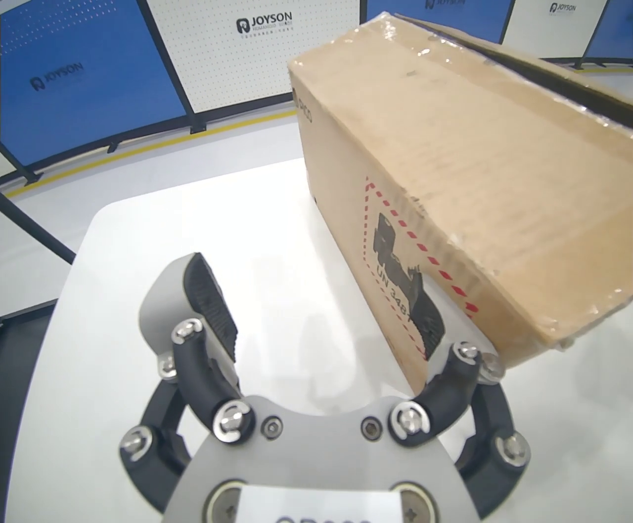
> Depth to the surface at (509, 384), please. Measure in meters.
0.195 meters
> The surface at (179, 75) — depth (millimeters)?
1658 millimeters
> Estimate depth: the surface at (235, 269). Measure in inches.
11.5 inches
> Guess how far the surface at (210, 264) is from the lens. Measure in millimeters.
301 millimeters
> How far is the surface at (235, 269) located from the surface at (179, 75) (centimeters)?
217.0 centimeters
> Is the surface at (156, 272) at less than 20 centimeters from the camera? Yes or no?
no
